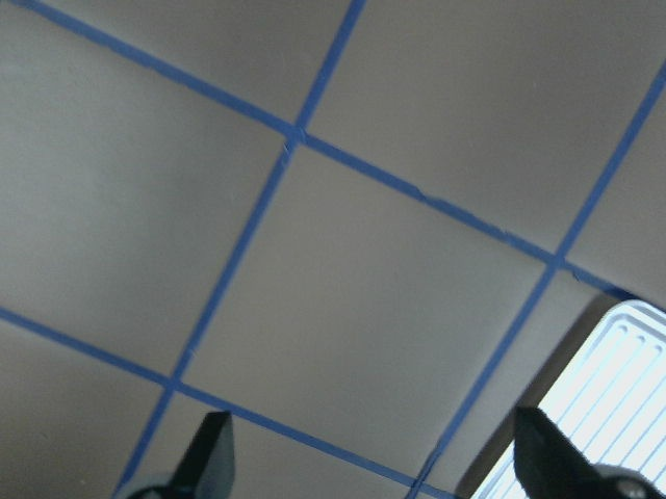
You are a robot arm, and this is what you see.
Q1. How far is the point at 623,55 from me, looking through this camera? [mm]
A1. 368 mm

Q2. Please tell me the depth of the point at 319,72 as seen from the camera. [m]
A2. 0.365 m

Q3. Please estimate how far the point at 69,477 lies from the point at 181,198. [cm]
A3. 28.0 cm

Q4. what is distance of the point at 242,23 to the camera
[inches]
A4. 14.0 in

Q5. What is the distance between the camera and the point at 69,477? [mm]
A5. 436 mm

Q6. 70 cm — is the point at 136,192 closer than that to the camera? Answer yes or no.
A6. Yes

